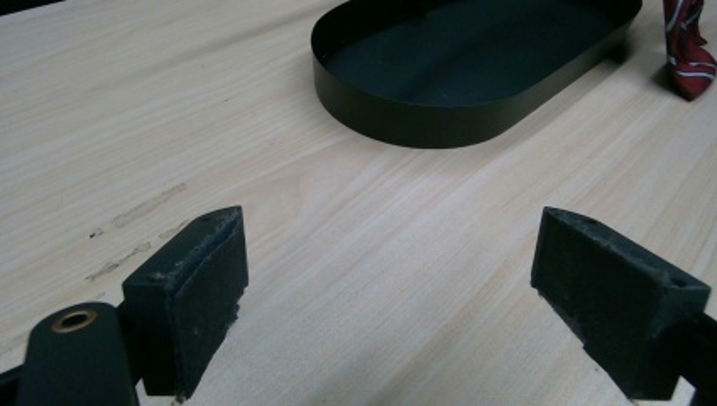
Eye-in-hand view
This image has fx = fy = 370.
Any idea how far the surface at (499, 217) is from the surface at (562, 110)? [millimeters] 111 mm
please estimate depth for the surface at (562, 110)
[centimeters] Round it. 24 cm
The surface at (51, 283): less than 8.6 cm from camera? nope
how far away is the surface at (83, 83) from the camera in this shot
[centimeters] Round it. 26 cm
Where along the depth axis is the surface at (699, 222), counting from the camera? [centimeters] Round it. 18 cm
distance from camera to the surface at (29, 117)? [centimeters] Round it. 24 cm
